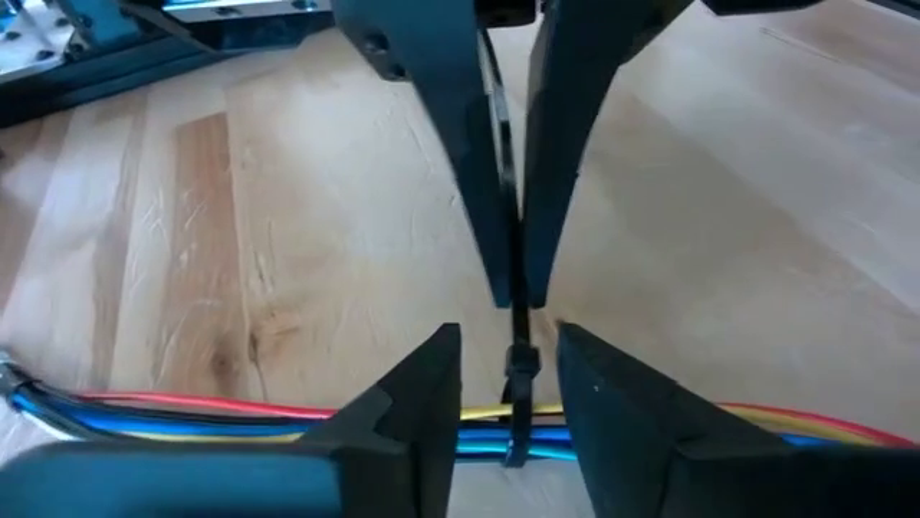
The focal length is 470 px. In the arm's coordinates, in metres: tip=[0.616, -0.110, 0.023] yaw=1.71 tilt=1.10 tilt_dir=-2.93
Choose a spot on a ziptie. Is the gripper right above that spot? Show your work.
Ziptie: at (513, 377)
Where the gripper would land: (507, 352)
Offset right in the image ≈ 0.001 m
Offset up in the image ≈ -0.005 m
Image right, in the arm's axes = (cos(yaw), sin(yaw)) = (cos(1.71), sin(1.71)) = (-0.139, 0.990)
Image up, in the arm's axes = (-sin(yaw), cos(yaw)) = (-0.990, -0.139)
Move = offset right × image right + offset up × image up = 0.001 × (-0.139, 0.990) + (-0.005) × (-0.990, -0.139) = (0.005, 0.002) m
Goal = tip + move = (0.616, -0.110) + (0.005, 0.002) = (0.621, -0.108) m
Distance to move = √(0.005² + 0.002²) = 0.005 m
Lined up (within 0.02 m)? 0.005 < 0.02, so yes
